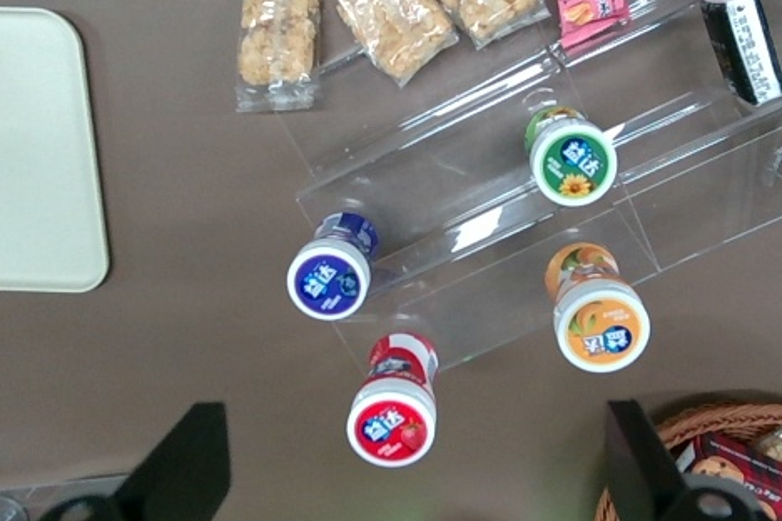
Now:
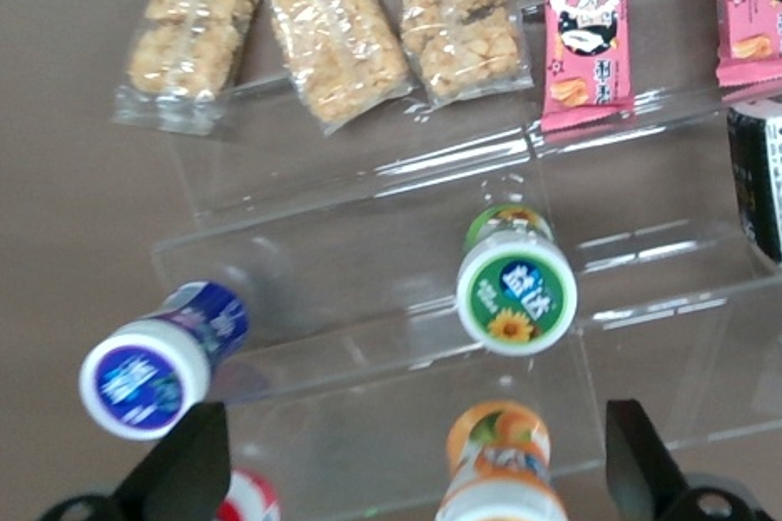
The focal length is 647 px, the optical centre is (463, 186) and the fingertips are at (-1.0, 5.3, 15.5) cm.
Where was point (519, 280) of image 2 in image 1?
[574, 151]
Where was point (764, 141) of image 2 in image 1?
[727, 18]
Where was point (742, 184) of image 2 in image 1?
[720, 53]
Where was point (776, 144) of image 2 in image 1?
[736, 19]
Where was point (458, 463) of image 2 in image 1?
[558, 285]
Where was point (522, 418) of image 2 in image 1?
[594, 250]
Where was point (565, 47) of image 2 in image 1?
out of view
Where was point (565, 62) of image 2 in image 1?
out of view
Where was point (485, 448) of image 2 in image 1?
[574, 269]
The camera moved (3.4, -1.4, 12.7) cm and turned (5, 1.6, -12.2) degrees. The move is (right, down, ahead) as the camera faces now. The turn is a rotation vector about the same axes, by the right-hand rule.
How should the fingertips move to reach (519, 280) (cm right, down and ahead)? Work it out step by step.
In image 1: (574, 151)
Lens distortion: small
With the camera's turn undone = (574, 151) rotated by (-5, -1.6, 12.2) degrees = (555, 229)
Disparity in y = 229 − 280 = -51 px
Pixels from centre = 229 − 186 = 43 px
Depth = (focal length × move down − pixels from centre × move ahead) / disparity = (647 × (-1.4) − 43 × 12.7) / (-51) = (-905.8 − 546.1) / (-51) = -1451.9 / (-51) = 28.5 cm
Right of the camera = (x − centre x) × depth / focal length = (519 − 463) × 28.5 / 647 = 2.5 cm
Down from the camera = (y − centre y) × depth / focal length = (280 − 186) × 28.5 / 647 = 4.1 cm
From the fingertips = (right, down, depth) − fingertips = (2.5, 4.1, 28.5) − (-1.0, 5.3, 15.5) = (3.5, -1.2, 13.0) cm
Between the fingers? no
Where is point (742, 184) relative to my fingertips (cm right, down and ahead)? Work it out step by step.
In image 1: (720, 53)
Lens distortion: small
With the camera's turn undone = (720, 53) rotated by (-5, -1.6, 12.2) degrees = (713, 166)
Disparity in x = 713 − 742 = -29 px
Pixels from centre = 713 − 463 = 250 px
Depth = (focal length × move right − pixels from centre × move ahead) / disparity = (647 × 3.4 − 250 × 12.7) / (-29) = (2199.8 − 3175) / (-29) = -975.2 / (-29) = 33.6 cm
Right of the camera = (x − centre x) × depth / focal length = (742 − 463) × 33.6 / 647 = 14.5 cm
Down from the camera = (y − centre y) × depth / focal length = (184 − 186) × 33.6 / 647 = -0.1 cm
From the fingertips = (right, down, depth) − fingertips = (14.5, -0.1, 33.6) − (-1.0, 5.3, 15.5) = (15.5, -5.4, 18.1) cm
Between the fingers? no
